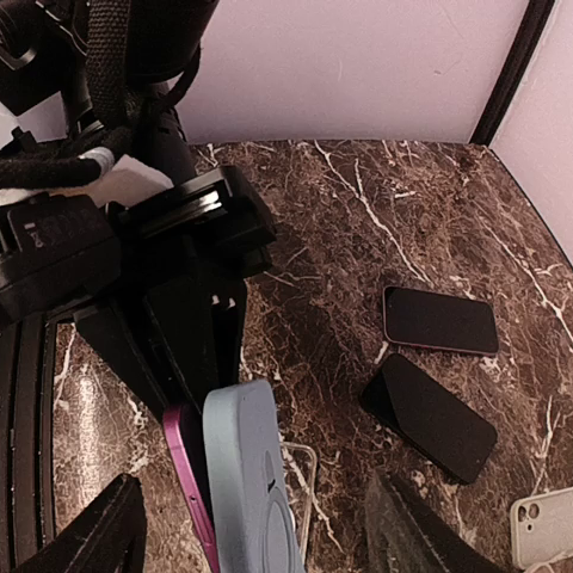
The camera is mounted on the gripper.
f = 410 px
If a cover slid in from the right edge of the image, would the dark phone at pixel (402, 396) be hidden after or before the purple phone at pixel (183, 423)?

before

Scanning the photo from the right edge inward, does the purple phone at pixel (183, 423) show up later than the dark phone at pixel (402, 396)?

yes

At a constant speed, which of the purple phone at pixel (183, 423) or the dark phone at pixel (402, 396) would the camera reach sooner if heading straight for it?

the purple phone

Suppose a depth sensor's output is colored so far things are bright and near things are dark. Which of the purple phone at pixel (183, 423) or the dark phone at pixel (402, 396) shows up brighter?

the dark phone

